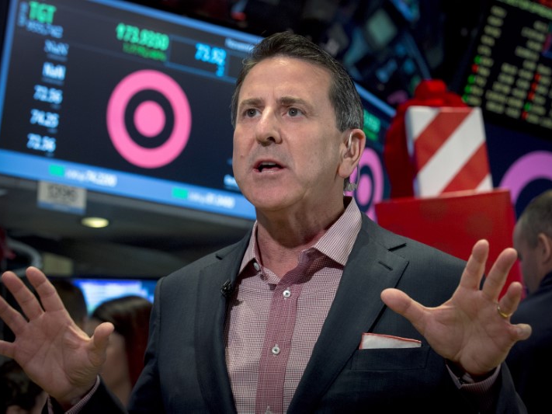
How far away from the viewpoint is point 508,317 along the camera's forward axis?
1.64 m

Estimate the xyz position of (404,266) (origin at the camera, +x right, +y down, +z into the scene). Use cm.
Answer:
(31, 14, 198)

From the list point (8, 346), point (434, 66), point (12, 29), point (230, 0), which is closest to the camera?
point (8, 346)

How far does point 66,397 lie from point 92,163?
1848mm

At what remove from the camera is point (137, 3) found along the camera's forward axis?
377 cm

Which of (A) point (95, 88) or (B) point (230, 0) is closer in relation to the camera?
(A) point (95, 88)

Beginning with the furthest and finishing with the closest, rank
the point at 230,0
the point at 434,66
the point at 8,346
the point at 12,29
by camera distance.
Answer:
the point at 434,66 → the point at 230,0 → the point at 12,29 → the point at 8,346

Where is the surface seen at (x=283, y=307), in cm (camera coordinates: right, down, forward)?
(2, 24, 198)

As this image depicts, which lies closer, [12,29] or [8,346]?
[8,346]

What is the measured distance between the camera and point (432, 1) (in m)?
5.54

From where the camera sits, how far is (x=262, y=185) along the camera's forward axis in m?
2.06

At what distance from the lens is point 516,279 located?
104 inches

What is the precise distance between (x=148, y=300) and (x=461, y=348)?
2330mm

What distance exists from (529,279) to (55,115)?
7.22 feet

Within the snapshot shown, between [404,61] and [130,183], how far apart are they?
8.23 feet

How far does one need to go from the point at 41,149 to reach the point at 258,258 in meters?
1.71

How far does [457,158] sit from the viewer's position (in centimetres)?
276

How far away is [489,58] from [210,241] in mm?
2320

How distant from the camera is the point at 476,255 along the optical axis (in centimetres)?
164

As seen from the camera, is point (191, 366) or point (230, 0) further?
point (230, 0)

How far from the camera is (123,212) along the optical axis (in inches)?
149

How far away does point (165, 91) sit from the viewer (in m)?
3.79

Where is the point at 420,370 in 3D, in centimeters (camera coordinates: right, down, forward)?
(32, 36, 180)
